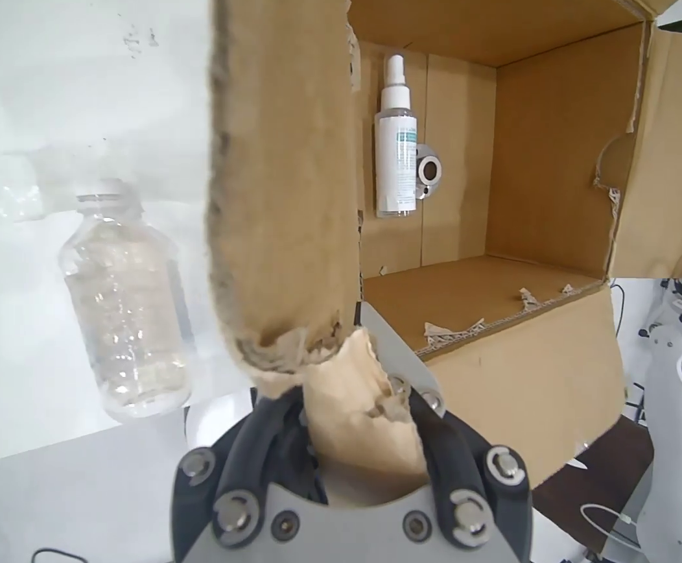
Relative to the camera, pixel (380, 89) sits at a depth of 0.29 metres.
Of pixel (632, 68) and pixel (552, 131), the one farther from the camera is pixel (552, 131).
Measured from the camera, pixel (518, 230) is 0.36 metres away.
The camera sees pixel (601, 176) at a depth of 0.27 metres.
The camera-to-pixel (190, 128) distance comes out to 0.27 metres.
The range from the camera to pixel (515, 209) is 0.36 metres.
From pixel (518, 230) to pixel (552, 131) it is 0.11 metres.
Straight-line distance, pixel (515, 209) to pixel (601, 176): 0.09 metres.
